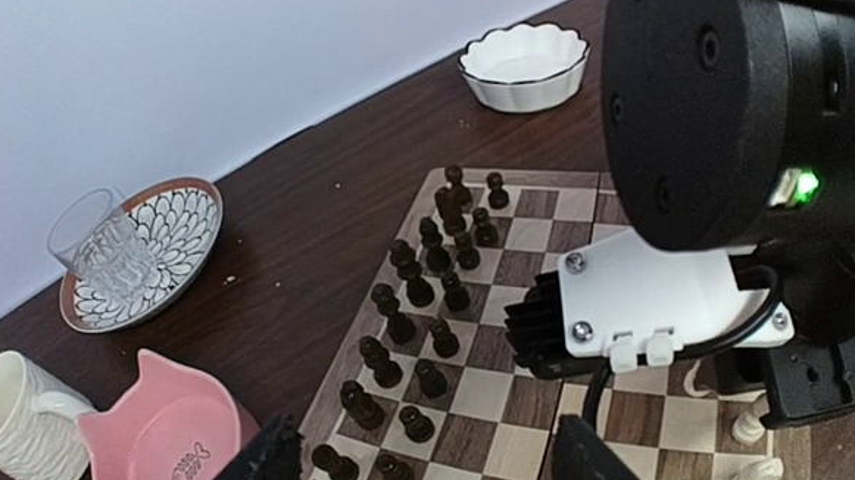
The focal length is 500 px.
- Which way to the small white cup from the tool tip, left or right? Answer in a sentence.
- For the small white cup, it's left.
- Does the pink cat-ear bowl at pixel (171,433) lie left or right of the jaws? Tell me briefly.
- Should be left.
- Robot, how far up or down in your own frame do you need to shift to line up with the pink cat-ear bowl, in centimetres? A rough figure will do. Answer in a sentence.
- Moving 20 cm down aligns it.
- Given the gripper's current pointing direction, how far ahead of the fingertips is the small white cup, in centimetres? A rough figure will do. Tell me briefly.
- 9 cm forward.
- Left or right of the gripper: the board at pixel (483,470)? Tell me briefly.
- Right, no doubt.
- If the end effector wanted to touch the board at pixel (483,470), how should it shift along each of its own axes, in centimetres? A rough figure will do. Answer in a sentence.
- Move 3 cm right, 14 cm down and 8 cm forward.
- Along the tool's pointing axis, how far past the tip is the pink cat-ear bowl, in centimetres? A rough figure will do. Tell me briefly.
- 13 cm along the approach axis.
